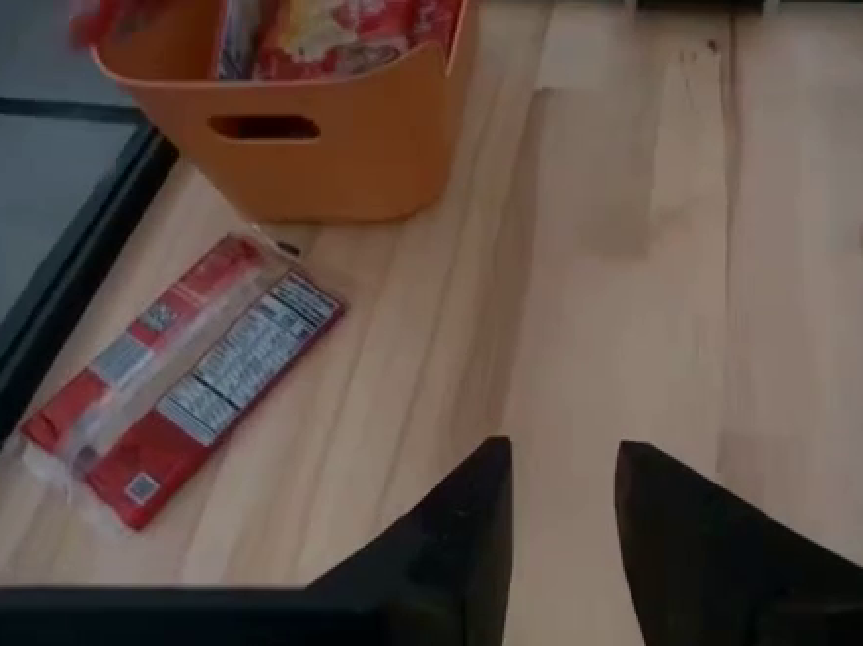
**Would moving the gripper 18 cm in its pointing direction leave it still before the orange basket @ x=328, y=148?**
yes

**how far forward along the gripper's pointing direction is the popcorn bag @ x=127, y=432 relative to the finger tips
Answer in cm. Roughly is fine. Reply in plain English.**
20 cm in the pointing direction.

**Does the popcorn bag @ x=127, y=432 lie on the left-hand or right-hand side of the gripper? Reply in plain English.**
Left, no doubt.

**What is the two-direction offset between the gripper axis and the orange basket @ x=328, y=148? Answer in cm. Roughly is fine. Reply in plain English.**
The gripper should go 11 cm to the left and 5 cm up.

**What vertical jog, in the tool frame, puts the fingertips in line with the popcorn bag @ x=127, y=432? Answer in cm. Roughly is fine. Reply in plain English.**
The TCP, moving up or down in the tool frame to center on the popcorn bag @ x=127, y=432, needs to go 9 cm down.

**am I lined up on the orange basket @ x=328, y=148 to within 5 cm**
no

